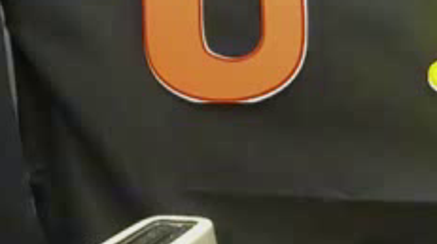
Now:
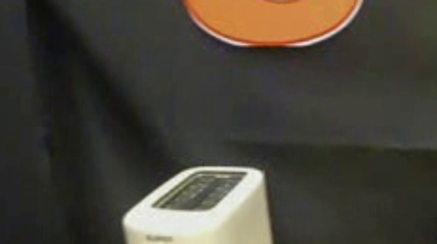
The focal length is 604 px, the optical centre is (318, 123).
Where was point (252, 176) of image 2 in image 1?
[201, 226]
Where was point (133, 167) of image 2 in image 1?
[111, 212]
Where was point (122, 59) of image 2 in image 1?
[95, 113]
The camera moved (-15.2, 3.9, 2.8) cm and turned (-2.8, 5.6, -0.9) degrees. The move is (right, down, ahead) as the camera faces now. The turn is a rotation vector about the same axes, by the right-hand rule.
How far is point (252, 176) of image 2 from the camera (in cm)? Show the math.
In image 1: (201, 226)
Lens distortion: too large to triangulate
Depth ≈ 74.5 cm
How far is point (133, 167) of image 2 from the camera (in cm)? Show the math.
In image 1: (111, 212)
Lens distortion: too large to triangulate
Depth ≈ 89.6 cm
